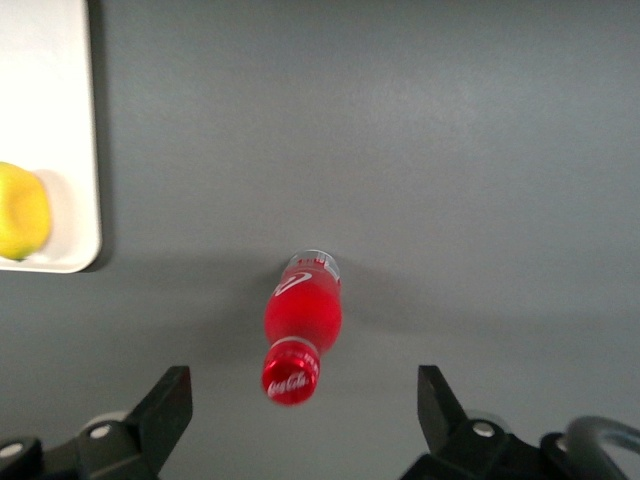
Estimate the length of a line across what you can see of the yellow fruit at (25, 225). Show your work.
Actual size ≈ 7.4 cm
Edge pixels: (25, 170), (25, 257)
Size in pixels = 257 − 170 = 87 px
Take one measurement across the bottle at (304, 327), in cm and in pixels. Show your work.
Actual size ≈ 4.4 cm
Edge pixels: (264, 326), (339, 329)
Size in pixels = √((339 − 264)² + (329 − 326)²) = 75 px
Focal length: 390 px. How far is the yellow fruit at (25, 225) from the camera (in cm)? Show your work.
Distance = focal length × actual size ÷ size in pixels = 390 × 7.4 ÷ 87 = 33.2 cm
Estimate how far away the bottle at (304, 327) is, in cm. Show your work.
Distance = focal length × actual size ÷ size in pixels = 390 × 4.4 ÷ 75 = 22.9 cm
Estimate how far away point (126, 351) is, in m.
0.366
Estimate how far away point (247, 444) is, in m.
0.381
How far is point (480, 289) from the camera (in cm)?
34.9
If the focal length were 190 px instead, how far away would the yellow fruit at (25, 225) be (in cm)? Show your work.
Distance = focal length × actual size ÷ size in pixels = 190 × 7.4 ÷ 87 = 16.2 cm
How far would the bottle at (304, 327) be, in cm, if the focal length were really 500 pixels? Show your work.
Distance = focal length × actual size ÷ size in pixels = 500 × 4.4 ÷ 75 = 29.3 cm
